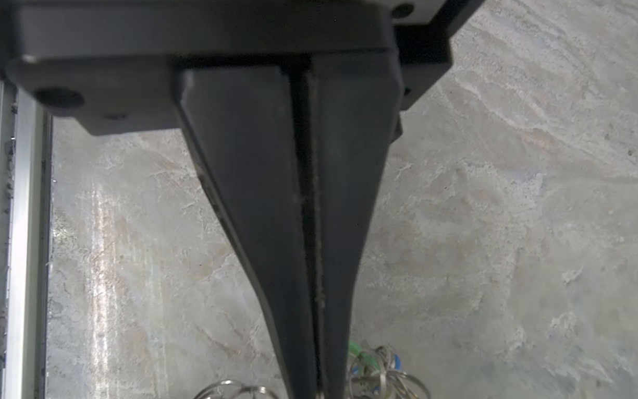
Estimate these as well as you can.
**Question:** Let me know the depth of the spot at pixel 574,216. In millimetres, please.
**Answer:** ~303 mm

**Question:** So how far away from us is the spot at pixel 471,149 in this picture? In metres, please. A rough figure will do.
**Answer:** ~0.30 m

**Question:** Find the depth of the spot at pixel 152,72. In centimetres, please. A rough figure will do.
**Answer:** ~7 cm

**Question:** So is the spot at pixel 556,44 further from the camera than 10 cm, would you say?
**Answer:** yes

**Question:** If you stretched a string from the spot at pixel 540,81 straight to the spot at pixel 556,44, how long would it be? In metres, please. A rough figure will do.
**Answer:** ~0.05 m

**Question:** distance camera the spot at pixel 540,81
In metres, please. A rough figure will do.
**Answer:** ~0.34 m

